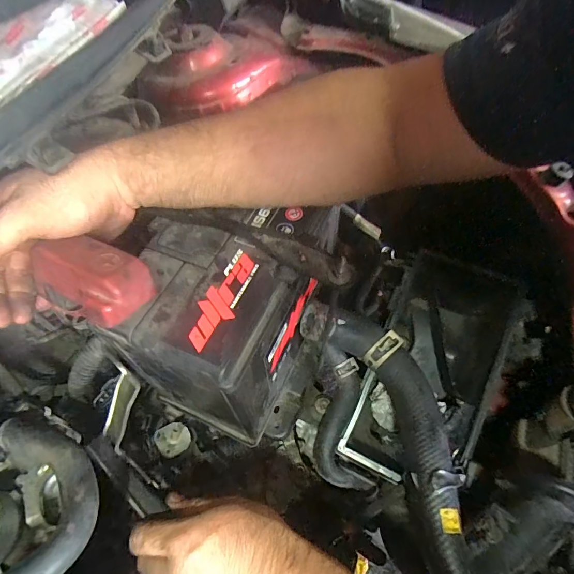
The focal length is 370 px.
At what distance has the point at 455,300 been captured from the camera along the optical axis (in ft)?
1.69

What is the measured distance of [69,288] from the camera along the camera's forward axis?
0.24 meters

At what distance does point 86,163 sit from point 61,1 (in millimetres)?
158

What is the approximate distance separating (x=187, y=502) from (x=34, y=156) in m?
0.28

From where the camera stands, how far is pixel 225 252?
0.954ft

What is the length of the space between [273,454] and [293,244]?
0.35 metres

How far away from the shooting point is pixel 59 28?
0.27 metres

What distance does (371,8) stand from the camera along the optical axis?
1.466 feet

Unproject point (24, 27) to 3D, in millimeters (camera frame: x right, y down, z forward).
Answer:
(-192, -189, 268)

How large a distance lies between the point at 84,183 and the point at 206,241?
93 mm

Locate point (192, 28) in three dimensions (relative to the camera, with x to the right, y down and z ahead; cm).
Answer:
(-11.8, -32.2, 45.7)

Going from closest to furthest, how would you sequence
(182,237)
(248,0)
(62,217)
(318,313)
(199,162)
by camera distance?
(62,217)
(199,162)
(182,237)
(318,313)
(248,0)

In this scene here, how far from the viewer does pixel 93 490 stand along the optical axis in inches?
9.74

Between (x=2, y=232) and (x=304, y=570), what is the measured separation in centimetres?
28.1

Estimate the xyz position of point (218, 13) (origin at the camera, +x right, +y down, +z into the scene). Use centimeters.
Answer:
(-8.7, -34.8, 46.8)

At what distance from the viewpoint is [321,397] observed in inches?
17.46

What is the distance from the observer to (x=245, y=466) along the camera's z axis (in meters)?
0.50

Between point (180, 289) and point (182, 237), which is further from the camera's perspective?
point (182, 237)

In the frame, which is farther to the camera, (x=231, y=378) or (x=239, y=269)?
(x=239, y=269)

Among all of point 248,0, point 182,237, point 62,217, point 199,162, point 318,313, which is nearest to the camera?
point 62,217

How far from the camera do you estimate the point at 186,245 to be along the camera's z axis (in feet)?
0.97

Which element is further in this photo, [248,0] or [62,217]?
[248,0]

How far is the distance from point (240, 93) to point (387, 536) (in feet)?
1.79
